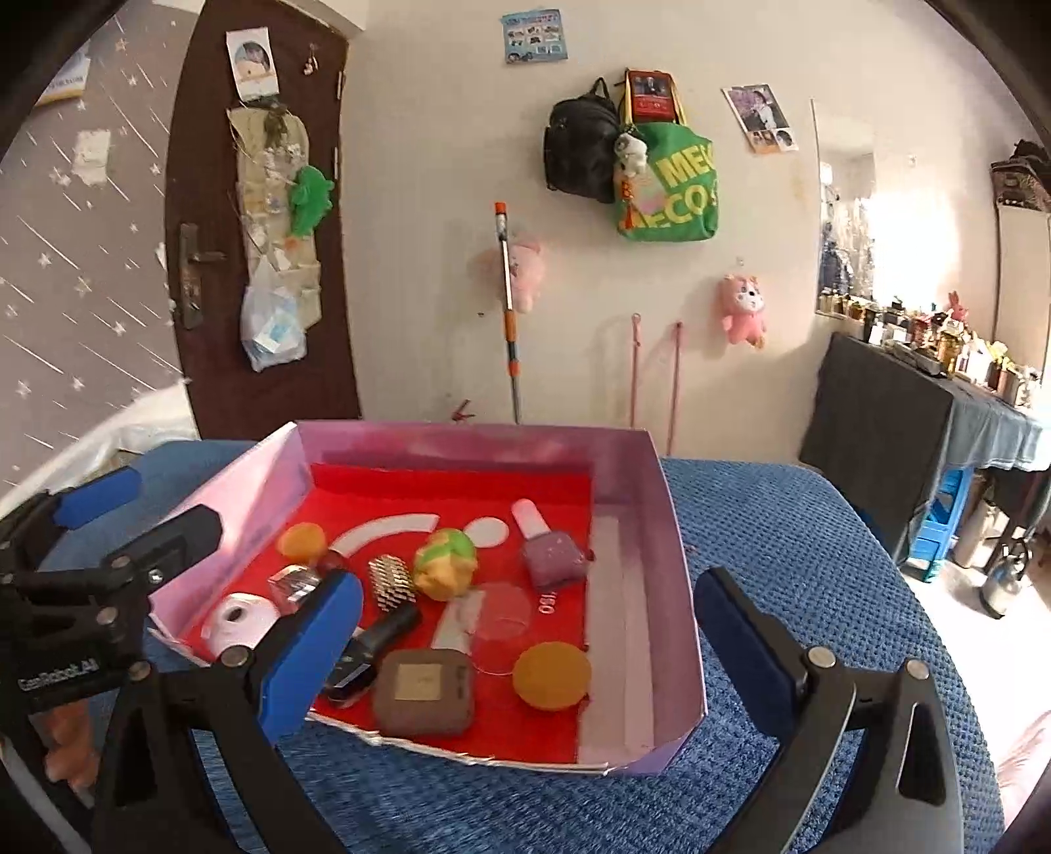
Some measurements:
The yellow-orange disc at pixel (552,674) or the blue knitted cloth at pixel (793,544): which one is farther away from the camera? the blue knitted cloth
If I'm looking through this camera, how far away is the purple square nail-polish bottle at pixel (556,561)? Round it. 24 cm
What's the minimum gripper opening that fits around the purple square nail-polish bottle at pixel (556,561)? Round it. 3 cm
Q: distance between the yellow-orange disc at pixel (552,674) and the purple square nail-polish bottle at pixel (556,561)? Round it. 8 cm
